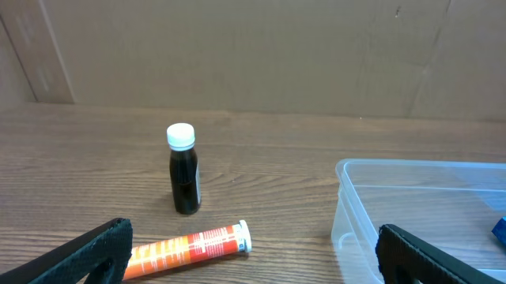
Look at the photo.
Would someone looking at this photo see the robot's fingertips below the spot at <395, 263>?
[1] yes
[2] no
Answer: 2
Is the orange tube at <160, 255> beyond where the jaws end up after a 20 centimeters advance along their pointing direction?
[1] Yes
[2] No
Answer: 2
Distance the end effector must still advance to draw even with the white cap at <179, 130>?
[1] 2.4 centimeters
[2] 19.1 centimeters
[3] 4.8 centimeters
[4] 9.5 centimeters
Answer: 2
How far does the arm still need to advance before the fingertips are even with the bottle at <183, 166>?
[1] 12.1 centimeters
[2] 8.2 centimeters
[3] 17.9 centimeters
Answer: 3
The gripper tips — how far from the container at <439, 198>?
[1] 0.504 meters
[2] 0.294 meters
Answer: 2
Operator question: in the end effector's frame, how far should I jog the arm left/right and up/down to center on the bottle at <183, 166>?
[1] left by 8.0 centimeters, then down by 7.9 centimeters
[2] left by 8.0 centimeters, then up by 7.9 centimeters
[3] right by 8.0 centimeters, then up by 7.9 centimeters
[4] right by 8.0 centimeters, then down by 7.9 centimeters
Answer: 1
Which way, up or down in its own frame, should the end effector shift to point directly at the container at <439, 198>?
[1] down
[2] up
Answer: 1
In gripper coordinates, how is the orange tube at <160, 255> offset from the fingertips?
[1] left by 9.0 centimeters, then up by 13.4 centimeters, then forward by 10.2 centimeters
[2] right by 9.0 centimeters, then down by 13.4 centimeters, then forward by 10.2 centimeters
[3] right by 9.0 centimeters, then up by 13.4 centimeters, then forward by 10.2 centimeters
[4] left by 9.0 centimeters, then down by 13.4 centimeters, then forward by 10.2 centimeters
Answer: 4
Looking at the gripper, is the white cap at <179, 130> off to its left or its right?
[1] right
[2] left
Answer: 2
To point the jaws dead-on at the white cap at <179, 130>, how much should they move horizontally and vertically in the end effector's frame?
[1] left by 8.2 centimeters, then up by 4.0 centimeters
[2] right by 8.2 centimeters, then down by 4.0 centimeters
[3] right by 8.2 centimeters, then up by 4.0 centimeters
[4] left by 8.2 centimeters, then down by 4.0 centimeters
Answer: 4
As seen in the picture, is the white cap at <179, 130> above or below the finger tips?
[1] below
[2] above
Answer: 2
